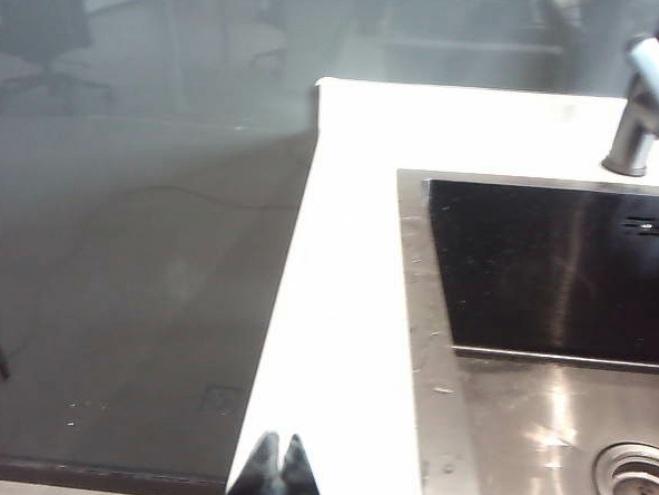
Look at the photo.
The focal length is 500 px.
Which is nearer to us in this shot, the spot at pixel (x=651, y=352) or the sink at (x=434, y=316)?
Pretty sure it's the sink at (x=434, y=316).

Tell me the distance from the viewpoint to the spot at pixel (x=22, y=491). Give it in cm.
I'd say 99.3cm.

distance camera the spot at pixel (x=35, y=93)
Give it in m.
Roughly 0.614m.

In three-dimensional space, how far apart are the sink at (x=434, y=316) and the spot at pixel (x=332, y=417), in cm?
approx 9.3cm

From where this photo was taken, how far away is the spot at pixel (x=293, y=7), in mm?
556mm.

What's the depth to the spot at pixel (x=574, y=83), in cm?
Depth: 58.8cm.

